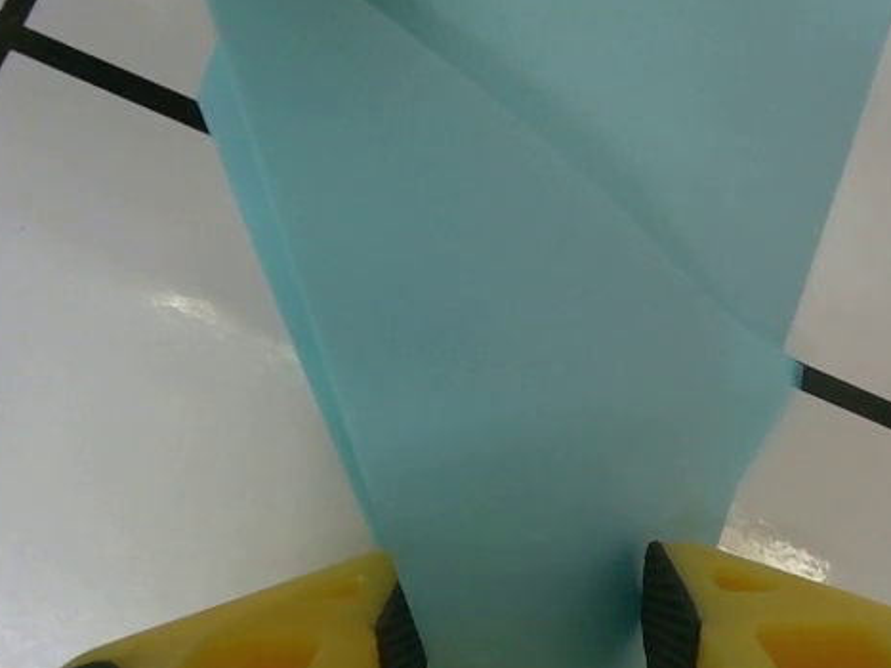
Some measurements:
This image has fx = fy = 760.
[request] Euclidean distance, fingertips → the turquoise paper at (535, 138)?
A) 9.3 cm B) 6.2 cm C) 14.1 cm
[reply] B
